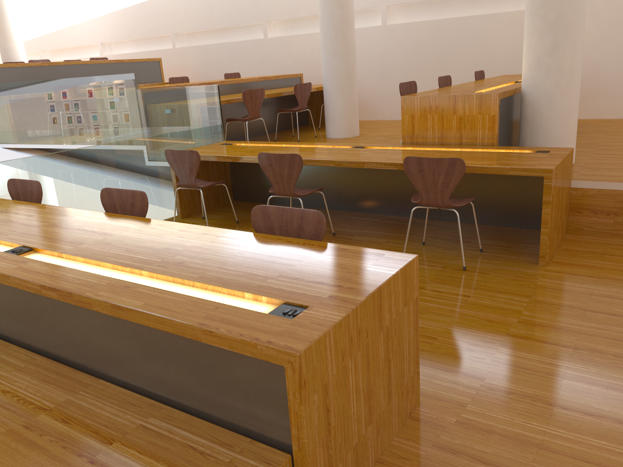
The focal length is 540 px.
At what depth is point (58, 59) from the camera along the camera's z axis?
12.6 meters

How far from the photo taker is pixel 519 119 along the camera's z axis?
4.58 m

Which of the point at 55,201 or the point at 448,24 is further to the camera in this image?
the point at 448,24

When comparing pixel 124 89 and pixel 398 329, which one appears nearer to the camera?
pixel 398 329

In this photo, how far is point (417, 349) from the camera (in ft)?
6.56

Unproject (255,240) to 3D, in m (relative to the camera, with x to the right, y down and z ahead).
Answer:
(-0.23, 0.03, 2.19)

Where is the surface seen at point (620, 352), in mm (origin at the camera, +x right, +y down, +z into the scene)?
(1326, 513, 2317)

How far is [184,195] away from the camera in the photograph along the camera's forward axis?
16.3ft

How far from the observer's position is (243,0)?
360 inches

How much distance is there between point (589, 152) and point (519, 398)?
3.41 meters

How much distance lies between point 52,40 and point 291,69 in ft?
21.7

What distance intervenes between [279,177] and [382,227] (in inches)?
38.3

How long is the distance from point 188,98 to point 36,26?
9.42m

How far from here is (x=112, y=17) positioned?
35.9 feet

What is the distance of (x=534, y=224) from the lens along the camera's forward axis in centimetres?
397

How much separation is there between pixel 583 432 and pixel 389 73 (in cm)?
699

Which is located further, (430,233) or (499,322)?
(430,233)

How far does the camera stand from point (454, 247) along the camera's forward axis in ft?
12.2

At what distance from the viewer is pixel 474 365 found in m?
2.30

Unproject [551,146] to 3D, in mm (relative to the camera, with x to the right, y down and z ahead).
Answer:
(1872, -681, 4208)

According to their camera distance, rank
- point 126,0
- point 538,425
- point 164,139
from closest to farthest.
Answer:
1. point 538,425
2. point 164,139
3. point 126,0

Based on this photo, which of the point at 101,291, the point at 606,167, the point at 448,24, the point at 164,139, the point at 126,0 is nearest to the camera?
the point at 101,291

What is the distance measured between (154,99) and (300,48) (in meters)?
3.81
